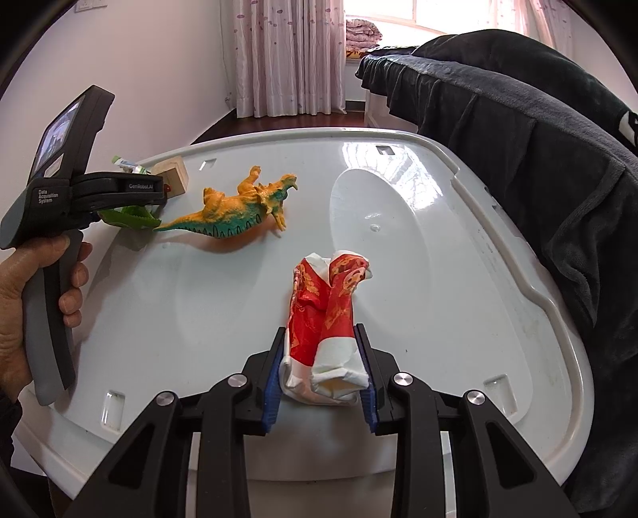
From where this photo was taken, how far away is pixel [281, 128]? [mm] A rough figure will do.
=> 1388
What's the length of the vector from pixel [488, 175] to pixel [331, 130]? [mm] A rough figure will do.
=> 222
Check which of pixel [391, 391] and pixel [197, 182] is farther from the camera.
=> pixel [197, 182]
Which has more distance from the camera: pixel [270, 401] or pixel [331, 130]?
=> pixel [331, 130]
